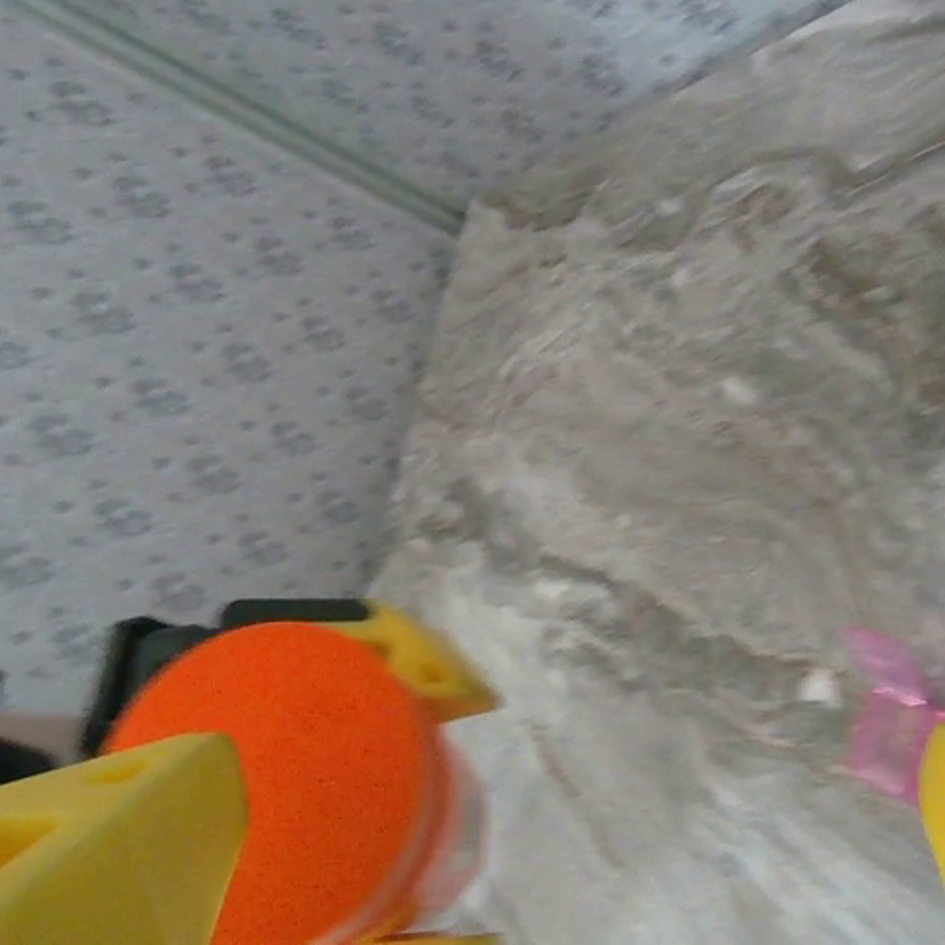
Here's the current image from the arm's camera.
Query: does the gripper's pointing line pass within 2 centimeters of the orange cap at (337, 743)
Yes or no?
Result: no
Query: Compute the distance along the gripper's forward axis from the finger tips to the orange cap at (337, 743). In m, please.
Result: approximately 0.023 meters
